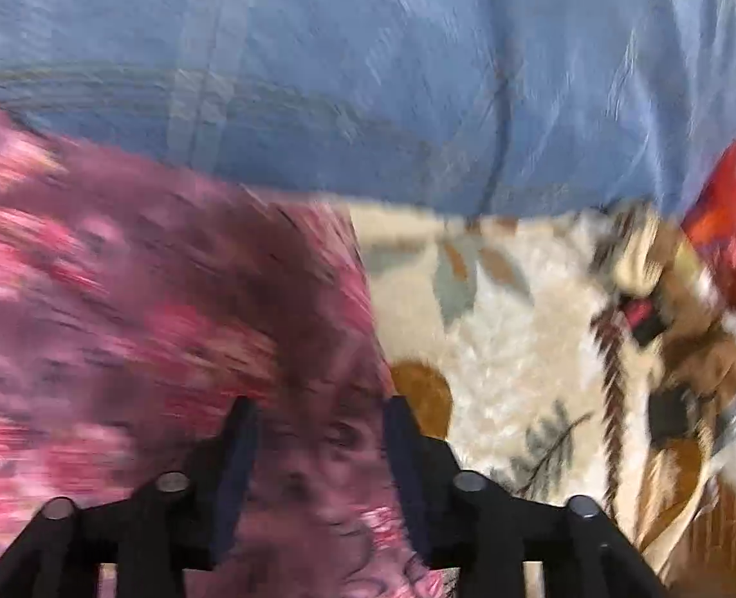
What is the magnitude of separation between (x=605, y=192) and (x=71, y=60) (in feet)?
1.495

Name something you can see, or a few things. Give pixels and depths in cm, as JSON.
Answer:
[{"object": "blue plaid quilt", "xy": [341, 44], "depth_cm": 16.6}, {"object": "cream leaf-print blanket", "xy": [500, 321], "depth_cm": 27.3}]

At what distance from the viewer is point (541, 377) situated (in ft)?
0.865

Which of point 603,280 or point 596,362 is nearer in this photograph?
point 596,362

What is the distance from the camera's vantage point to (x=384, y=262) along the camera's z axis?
25.5cm

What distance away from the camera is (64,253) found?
14.2 cm

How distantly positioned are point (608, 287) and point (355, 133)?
0.313 meters

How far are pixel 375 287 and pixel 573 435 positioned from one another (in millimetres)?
186

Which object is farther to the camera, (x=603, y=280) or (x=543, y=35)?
(x=603, y=280)

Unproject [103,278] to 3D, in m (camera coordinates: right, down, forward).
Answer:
(-0.118, -0.010, 0.151)

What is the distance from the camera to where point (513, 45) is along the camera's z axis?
0.635ft

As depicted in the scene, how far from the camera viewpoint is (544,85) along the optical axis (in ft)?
0.740

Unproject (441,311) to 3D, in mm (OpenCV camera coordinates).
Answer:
(48, 8, 254)

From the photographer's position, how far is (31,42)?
0.316 ft

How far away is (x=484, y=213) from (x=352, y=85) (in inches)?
6.90

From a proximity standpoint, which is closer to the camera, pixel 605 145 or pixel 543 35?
pixel 543 35

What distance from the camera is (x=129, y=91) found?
5.58 inches

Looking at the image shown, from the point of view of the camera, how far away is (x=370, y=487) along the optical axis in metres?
0.175
